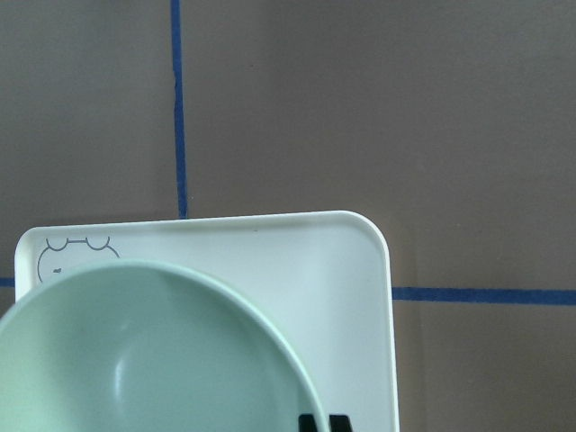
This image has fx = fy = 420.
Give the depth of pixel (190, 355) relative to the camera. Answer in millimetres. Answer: Looks like 183 millimetres.
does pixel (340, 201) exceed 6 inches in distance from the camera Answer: yes
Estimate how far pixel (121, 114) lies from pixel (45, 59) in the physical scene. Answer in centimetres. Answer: Looks like 12.7 centimetres.
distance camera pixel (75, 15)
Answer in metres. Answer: It's 0.426 metres away.
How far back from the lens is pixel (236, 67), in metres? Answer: Maybe 0.354 metres.
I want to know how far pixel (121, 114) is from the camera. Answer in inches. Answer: It's roughly 15.7 inches from the lens.
